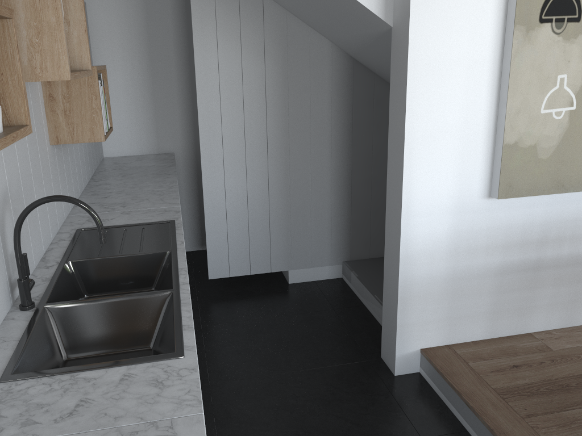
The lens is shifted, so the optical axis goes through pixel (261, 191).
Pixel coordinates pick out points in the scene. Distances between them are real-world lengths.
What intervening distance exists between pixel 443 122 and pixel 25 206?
1.81 m

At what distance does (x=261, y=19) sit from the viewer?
3.22m

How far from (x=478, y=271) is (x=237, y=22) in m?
2.05

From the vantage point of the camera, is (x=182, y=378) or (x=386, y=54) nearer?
(x=182, y=378)

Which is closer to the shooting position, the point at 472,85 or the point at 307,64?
the point at 472,85

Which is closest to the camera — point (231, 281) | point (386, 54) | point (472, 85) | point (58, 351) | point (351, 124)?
point (58, 351)

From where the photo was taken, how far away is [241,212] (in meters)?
3.52

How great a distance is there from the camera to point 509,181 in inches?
94.4

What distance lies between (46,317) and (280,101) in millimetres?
2200

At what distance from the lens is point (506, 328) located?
8.82 feet

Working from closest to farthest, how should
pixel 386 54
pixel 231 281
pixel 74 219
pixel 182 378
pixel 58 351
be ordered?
1. pixel 182 378
2. pixel 58 351
3. pixel 74 219
4. pixel 386 54
5. pixel 231 281

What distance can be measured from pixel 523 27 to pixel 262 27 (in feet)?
5.16

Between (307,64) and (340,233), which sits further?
(340,233)

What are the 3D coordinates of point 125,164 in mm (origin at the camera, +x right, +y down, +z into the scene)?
(-1028, -202, 3790)

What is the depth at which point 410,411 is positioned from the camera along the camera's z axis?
237 centimetres

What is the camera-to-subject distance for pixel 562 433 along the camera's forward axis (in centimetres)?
201

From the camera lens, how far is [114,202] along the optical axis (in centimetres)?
278

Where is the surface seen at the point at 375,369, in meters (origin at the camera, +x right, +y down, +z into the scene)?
(0.61, 0.96, 2.68)

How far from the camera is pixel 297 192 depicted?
356 cm

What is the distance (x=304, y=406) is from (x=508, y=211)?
4.57ft

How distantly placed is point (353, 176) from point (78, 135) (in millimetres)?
1988

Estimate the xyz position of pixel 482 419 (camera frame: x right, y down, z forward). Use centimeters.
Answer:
(93, 96, 211)

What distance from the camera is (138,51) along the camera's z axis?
3.94m
